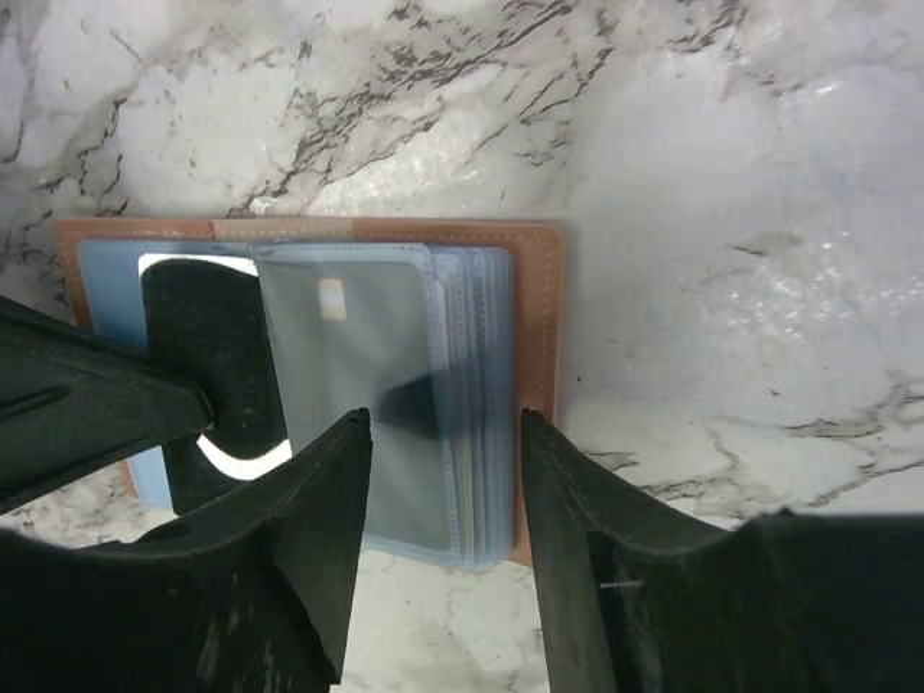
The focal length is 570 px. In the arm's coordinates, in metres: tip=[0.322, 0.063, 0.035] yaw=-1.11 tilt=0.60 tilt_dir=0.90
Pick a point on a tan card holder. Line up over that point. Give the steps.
Tan card holder: pixel (534, 244)
Spot straight below the gripper: (444, 424)
Gap right in the image ≈ 0.020 m
Gap up in the image ≈ 0.045 m
Image right, in the arm's axes = (cos(yaw), sin(yaw)) = (cos(-1.11), sin(-1.11)) = (0.445, -0.896)
Image up, in the arm's axes = (-sin(yaw), cos(yaw)) = (0.896, 0.445)
Move = gap right * image right + gap up * image up = 0.020 * (0.445, -0.896) + 0.045 * (0.896, 0.445) = (0.049, 0.002) m
New position = tip + move = (0.322, 0.063) + (0.049, 0.002) = (0.371, 0.065) m
Distance to move = sqrt(0.049^2 + 0.002^2) = 0.049 m
Lined up before the move (within 0.02 m)? 0.049 >= 0.02, so no
